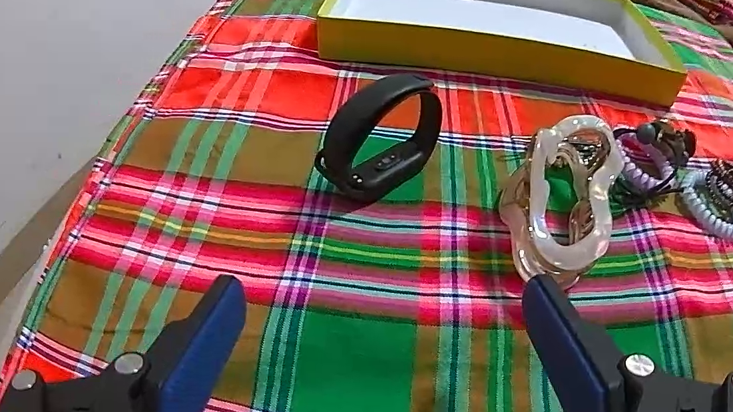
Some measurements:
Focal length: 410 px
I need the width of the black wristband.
6.2 cm
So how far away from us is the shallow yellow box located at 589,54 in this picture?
24.3 cm
